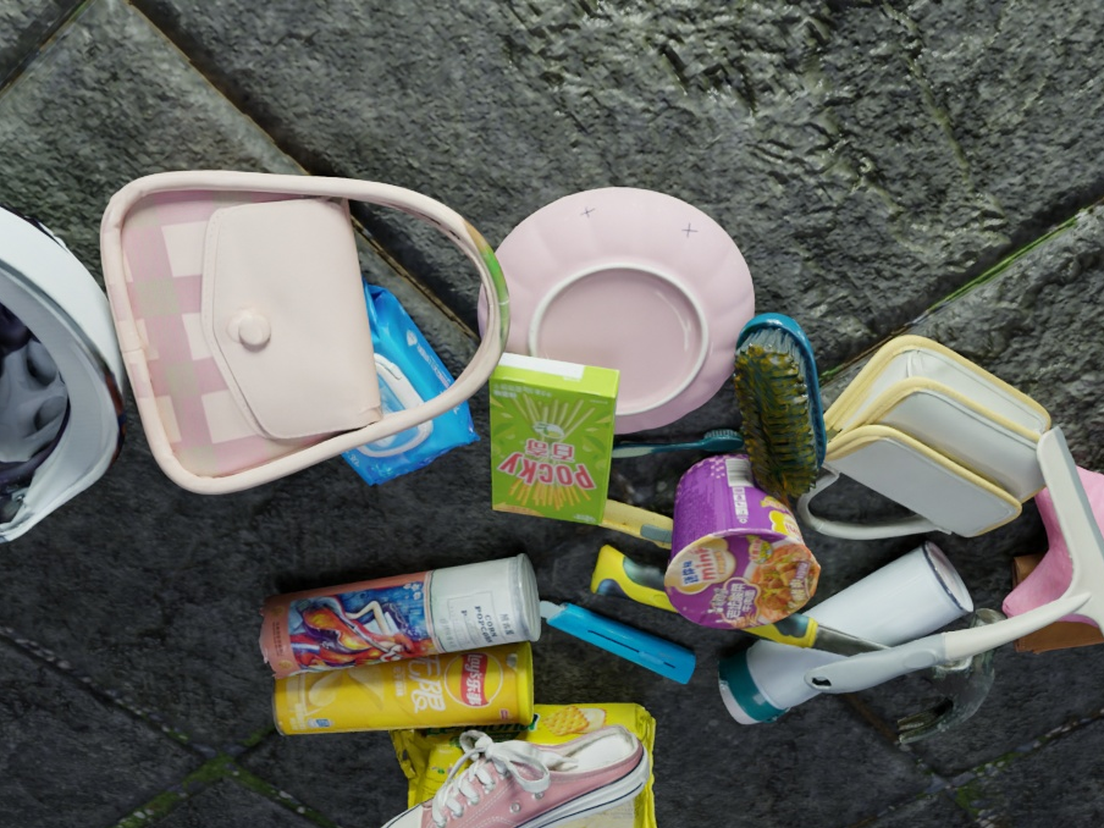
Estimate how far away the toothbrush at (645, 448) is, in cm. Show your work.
Opposite edges: (613, 446), (743, 440)
Real span across the view ≈ 9.8 cm
Span in pixels = √((743 - 613)² + (446 - 440)²) = 130 px
Focal length ≈ 1120 px
Distance from the camera = focal length × real span / span in pixels = 1120 × 9.8 / 130 = 84.4 cm
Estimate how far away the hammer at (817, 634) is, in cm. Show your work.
Opposite edges: (591, 589), (965, 584)
Real span across the view ≈ 29.9 cm
Span in pixels = √((965 - 591)² + (589 - 584)²) = 374 px
Distance from the camera = focal length × real span / span in pixels = 1120 × 29.9 / 374 = 89.5 cm
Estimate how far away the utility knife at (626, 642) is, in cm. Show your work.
Opposite edges: (539, 604), (694, 669)
Real span across the view ≈ 14.5 cm
Span in pixels = √((694 - 539)² + (669 - 604)²) = 168 px
Distance from the camera = focal length × real span / span in pixels = 1120 × 14.5 / 168 = 96.7 cm
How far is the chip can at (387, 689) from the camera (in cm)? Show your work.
Opposite edges: (274, 695), (533, 682)
Real span across the view ≈ 22.2 cm
Span in pixels = √((533 - 274)² + (695 - 682)²) = 259 px
Distance from the camera = focal length × real span / span in pixels = 1120 × 22.2 / 259 = 96.0 cm
